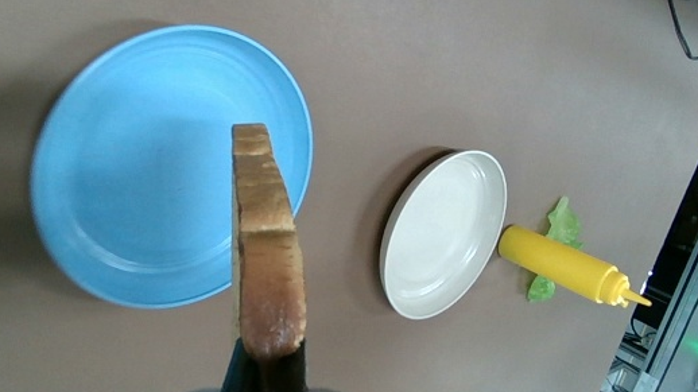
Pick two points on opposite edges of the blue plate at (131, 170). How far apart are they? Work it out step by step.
Actual size ~ 19.9 cm
Edges: (69, 274), (268, 51)
Size in the image = sqrt((268 - 69)**2 + (274 - 51)**2) = 299 px
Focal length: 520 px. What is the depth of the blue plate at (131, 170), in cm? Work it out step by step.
Distance = focal length * actual size / size in the image = 520 * 19.9 / 299 = 34.6 cm
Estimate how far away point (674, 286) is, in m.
1.72
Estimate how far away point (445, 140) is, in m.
0.56
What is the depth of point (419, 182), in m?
0.52
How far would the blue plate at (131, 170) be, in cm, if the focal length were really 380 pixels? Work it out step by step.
Distance = focal length * actual size / size in the image = 380 * 19.9 / 299 = 25.3 cm
